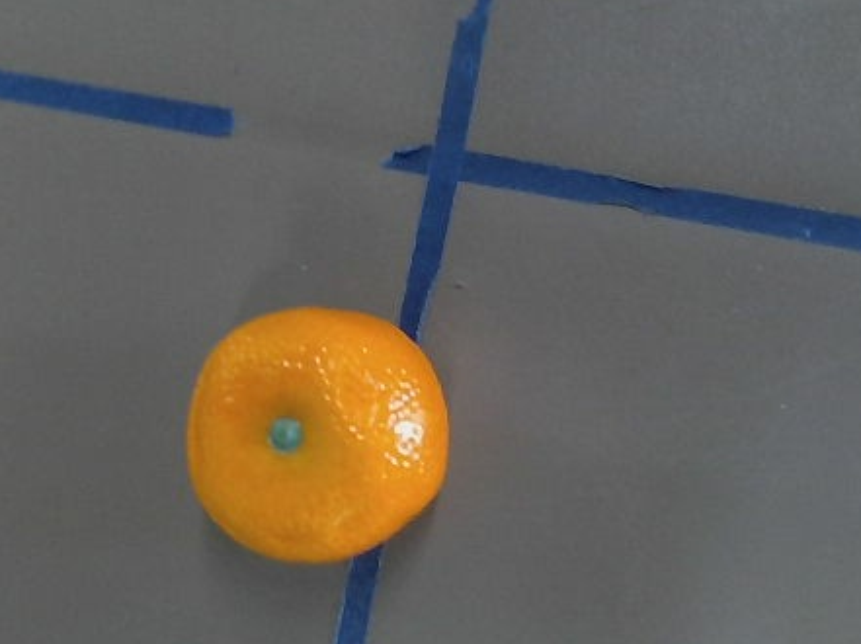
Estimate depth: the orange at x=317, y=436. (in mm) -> 236 millimeters.
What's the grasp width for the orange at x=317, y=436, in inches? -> 2.8 inches.
